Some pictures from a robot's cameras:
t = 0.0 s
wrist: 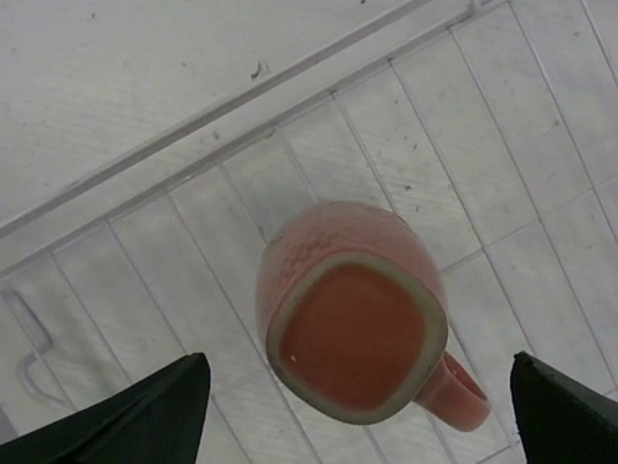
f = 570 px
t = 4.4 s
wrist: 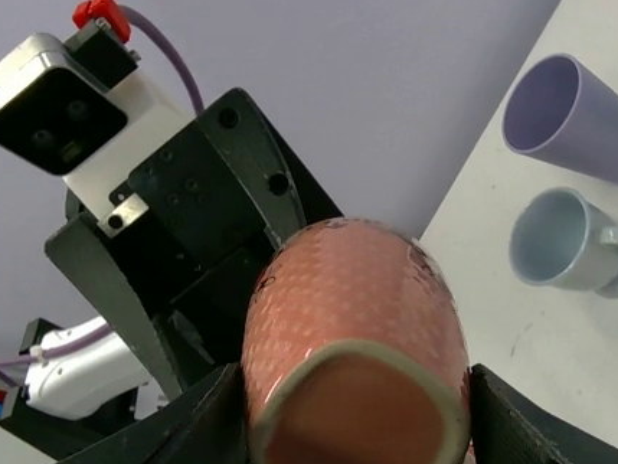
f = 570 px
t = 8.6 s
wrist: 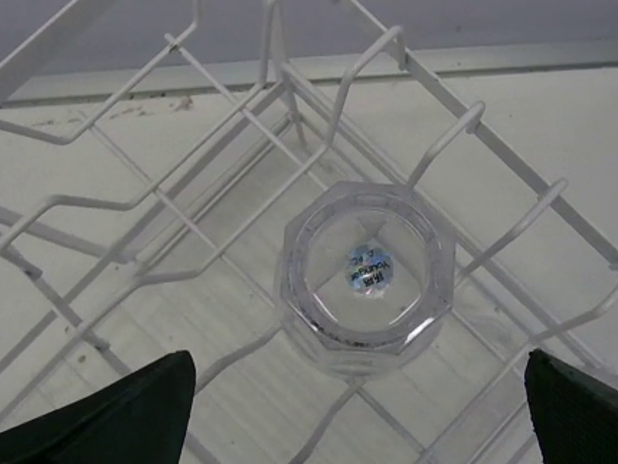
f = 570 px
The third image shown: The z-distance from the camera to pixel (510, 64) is 0.47 meters.
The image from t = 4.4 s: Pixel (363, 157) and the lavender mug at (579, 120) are 0.37 meters apart.
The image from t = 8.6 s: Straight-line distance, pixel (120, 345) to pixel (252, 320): 0.10 meters.
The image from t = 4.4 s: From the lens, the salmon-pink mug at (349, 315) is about 0.12 meters away.
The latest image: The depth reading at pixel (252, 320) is 0.44 meters.
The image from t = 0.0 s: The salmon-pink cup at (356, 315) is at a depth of 0.15 meters.
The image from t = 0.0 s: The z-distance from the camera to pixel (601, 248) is 0.27 meters.
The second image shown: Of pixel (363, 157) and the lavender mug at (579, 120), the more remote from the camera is pixel (363, 157).
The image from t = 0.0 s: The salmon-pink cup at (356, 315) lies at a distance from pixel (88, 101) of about 0.19 meters.
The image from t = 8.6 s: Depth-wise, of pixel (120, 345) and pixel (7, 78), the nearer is pixel (7, 78).
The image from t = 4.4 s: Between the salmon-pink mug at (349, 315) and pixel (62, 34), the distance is 0.63 meters.
